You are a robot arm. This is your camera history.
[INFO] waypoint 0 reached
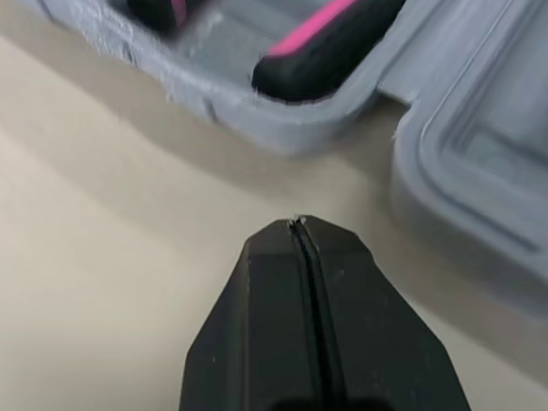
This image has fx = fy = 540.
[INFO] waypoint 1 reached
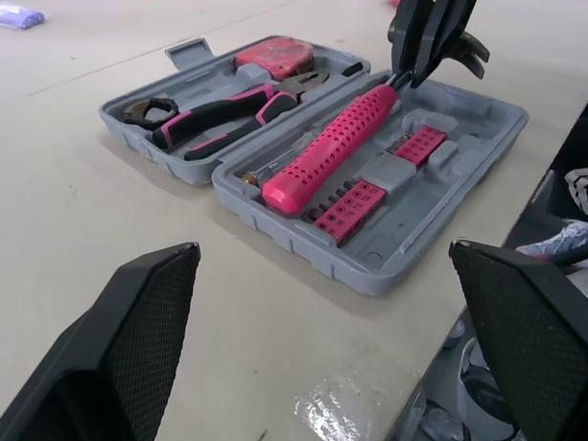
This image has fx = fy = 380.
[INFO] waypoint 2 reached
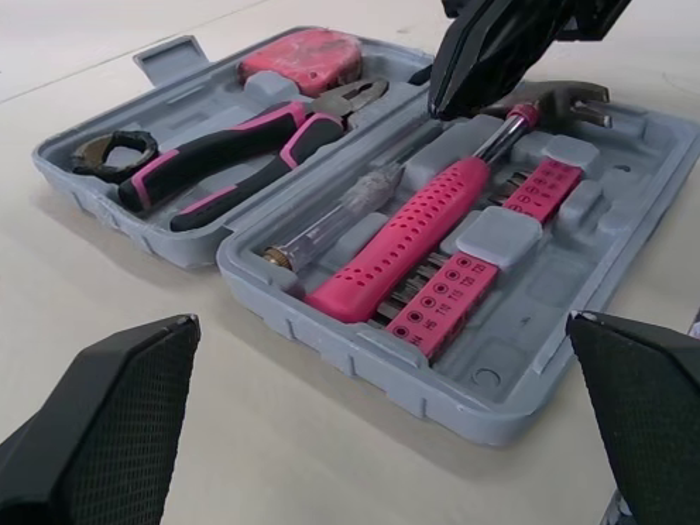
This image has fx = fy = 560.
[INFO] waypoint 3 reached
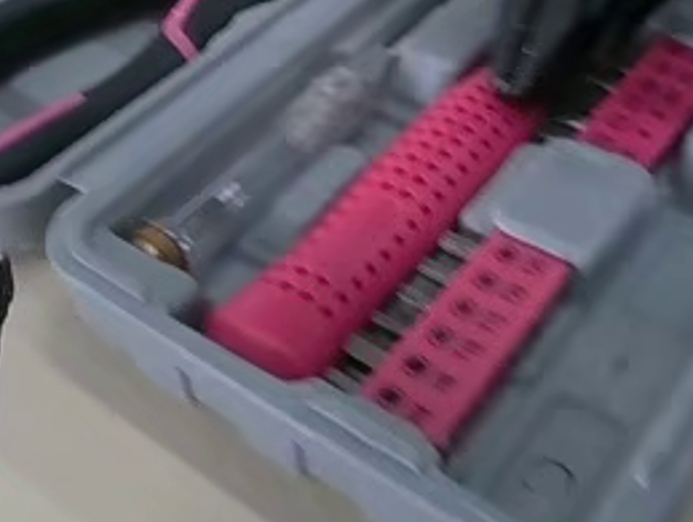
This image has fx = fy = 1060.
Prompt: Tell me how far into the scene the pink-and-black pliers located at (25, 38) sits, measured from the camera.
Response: About 244 mm

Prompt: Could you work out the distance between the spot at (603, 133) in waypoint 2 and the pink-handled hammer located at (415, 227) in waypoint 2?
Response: About 129 mm

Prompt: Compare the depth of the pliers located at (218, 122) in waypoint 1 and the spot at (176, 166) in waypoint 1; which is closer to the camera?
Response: The spot at (176, 166) in waypoint 1

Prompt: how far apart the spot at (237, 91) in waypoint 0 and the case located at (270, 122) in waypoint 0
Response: About 10 mm

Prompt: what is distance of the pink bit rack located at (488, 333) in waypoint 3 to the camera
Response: About 181 mm

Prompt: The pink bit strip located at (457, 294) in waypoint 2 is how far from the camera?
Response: About 179 mm

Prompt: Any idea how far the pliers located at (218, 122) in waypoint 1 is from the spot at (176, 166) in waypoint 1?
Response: About 63 mm

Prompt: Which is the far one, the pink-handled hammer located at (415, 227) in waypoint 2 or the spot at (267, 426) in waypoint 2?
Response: The pink-handled hammer located at (415, 227) in waypoint 2

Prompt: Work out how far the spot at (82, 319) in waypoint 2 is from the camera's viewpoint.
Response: About 194 mm

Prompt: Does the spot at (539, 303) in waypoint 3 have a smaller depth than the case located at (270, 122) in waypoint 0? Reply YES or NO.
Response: NO

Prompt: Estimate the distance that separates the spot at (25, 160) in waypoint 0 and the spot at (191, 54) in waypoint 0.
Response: About 42 mm

